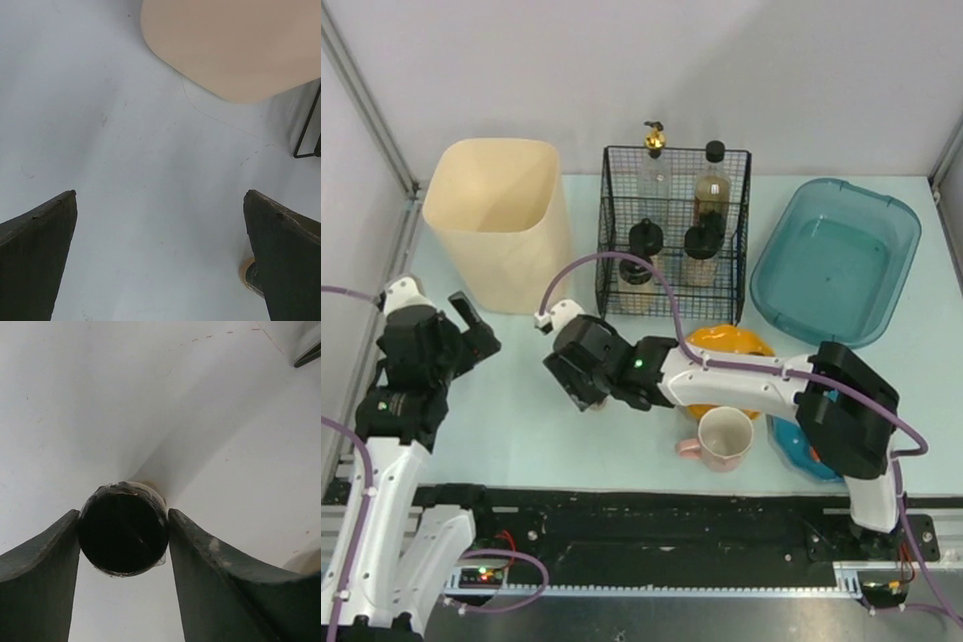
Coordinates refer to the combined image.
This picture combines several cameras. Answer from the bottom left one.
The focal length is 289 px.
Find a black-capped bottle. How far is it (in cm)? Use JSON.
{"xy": [123, 534], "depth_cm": 12.3}
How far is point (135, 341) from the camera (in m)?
0.217
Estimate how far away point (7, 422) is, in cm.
22.6
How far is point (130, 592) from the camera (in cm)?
23.8
